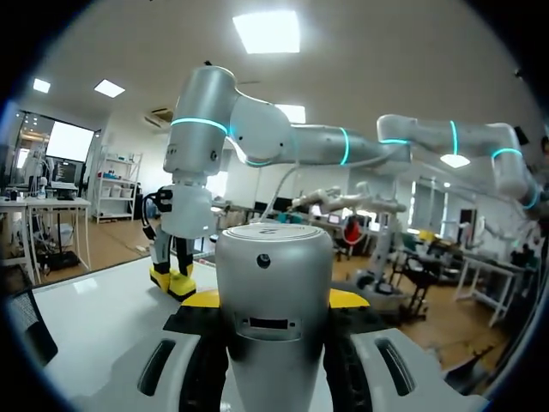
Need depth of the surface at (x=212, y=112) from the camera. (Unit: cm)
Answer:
22.8 cm
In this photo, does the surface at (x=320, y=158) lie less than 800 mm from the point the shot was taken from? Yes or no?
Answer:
yes
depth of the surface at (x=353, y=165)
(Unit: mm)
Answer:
397 mm
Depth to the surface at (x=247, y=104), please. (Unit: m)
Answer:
0.257 m
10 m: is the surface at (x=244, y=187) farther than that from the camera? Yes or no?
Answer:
no
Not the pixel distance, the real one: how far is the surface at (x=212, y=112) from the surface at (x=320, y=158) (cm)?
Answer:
24.5 cm
